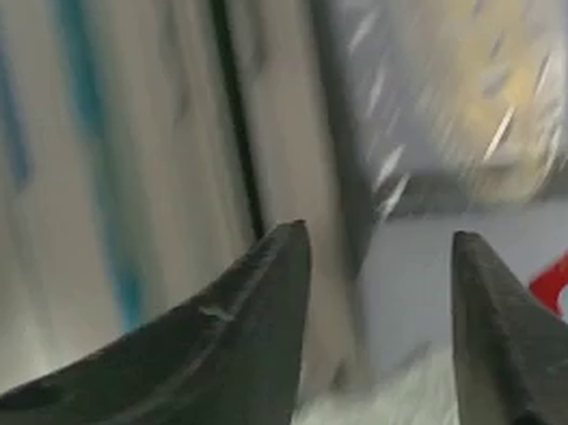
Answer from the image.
Along the camera's viewing axis, point x=42, y=63 is 19 cm out.
Of the pair point x=87, y=313 and point x=391, y=344, the one farther out is point x=87, y=313.
The camera's distance to point x=208, y=318 comes out to 10 cm.
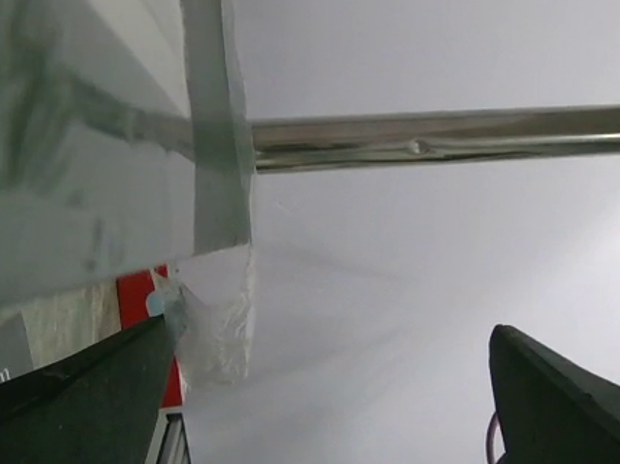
Along the camera's viewing axis, point x=525, y=435 is 11 cm out.
Of the pair point x=457, y=430 and point x=463, y=191, the one farther out is point x=457, y=430.
The camera's distance to point x=250, y=41 comes out to 54 cm.
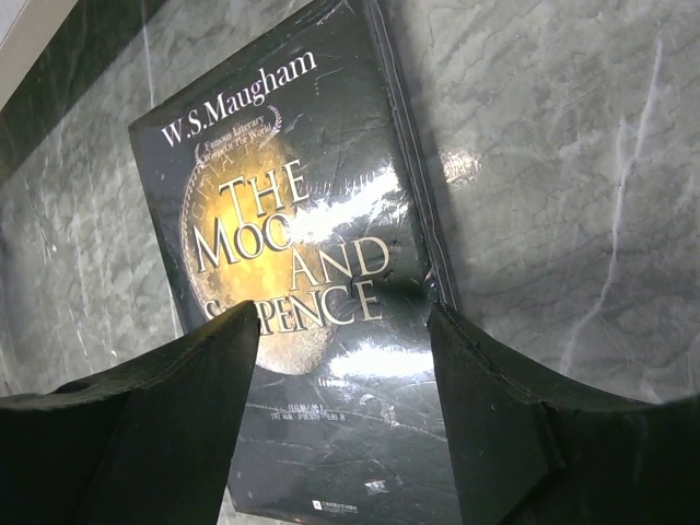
Along the camera's viewing axis, point x=50, y=105 is 30 cm out.
The camera's distance to point x=494, y=401 comes out to 8 cm.
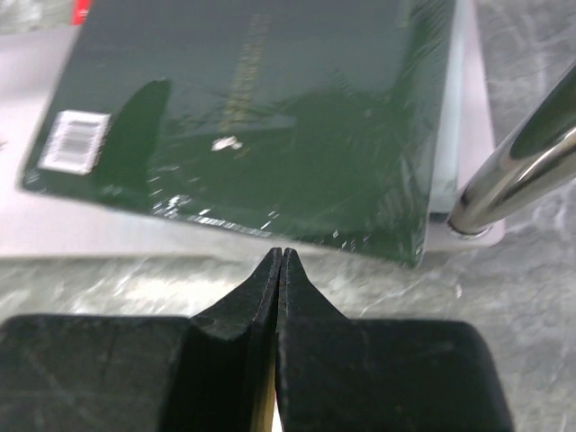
Along the camera's viewing axis, point x=13, y=183 is 27 cm out.
The camera's distance to point x=33, y=227 comes out to 26 cm.
